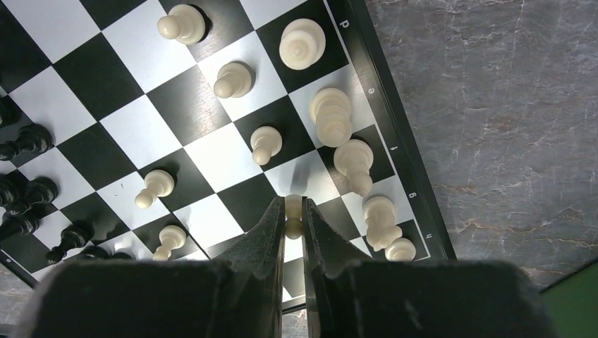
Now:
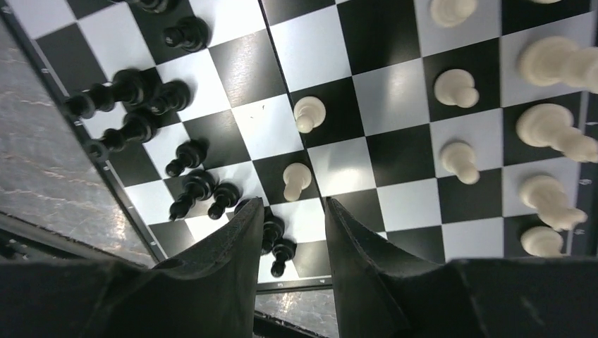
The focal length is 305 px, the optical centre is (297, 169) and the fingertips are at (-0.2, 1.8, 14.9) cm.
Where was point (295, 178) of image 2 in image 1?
[168, 240]
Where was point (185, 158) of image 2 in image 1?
[66, 243]
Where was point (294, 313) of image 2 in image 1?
out of view
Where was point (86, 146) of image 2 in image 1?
out of view
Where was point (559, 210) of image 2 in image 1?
[380, 231]
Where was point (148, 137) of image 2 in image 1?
[30, 229]
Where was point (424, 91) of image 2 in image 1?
[247, 148]
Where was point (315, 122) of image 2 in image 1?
[157, 196]
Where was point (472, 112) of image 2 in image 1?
[295, 156]
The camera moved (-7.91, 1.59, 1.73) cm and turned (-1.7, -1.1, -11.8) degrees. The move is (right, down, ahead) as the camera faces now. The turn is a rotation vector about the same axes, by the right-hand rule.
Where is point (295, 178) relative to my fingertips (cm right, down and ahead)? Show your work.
In image 1: (168, 240)
Lens distortion: small
Corrected for the turn = (168, 240) rotated by (1.7, 1.1, 11.8) degrees = (165, 203)
Disparity in x = 165 - 295 = -130 px
Pixels from centre = 165 - 297 = -132 px
Depth = (focal length * move right - pixels from centre * move ahead) / disparity = (305 * (-7.91) - (-132) * 1.73) / (-130) = (-2412.55 - (-228.36)) / (-130) = -2184.19 / (-130) = 16.8 cm
Right of the camera = (x - centre x) * depth / focal length = (295 - 297) * 16.8 / 305 = -0.1 cm
Down from the camera = (y - centre y) * depth / focal length = (178 - 169) * 16.8 / 305 = 0.5 cm
From the fingertips = (right, down, depth) - fingertips = (-0.1, 0.5, 16.8) - (-0.2, 1.8, 14.9) = (0.1, -1.3, 1.9) cm
Would the fingertips close on that exact spot? no
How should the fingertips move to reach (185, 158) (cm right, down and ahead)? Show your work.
In image 1: (66, 243)
Lens distortion: small
Corrected for the turn = (66, 243) rotated by (1.7, 1.1, 11.8) degrees = (67, 185)
Disparity in x = 67 - 185 = -118 px
Pixels from centre = 67 - 297 = -230 px
Depth = (focal length * move right - pixels from centre * move ahead) / disparity = (305 * (-7.91) - (-230) * 1.73) / (-118) = (-2412.55 - (-397.9)) / (-118) = -2014.65 / (-118) = 17.1 cm
Right of the camera = (x - centre x) * depth / focal length = (185 - 297) * 17.1 / 305 = -6.3 cm
Down from the camera = (y - centre y) * depth / focal length = (158 - 169) * 17.1 / 305 = -0.6 cm
From the fingertips = (right, down, depth) - fingertips = (-6.3, -0.6, 17.1) - (-0.2, 1.8, 14.9) = (-6.1, -2.4, 2.2) cm
Would the fingertips close on that exact spot? no
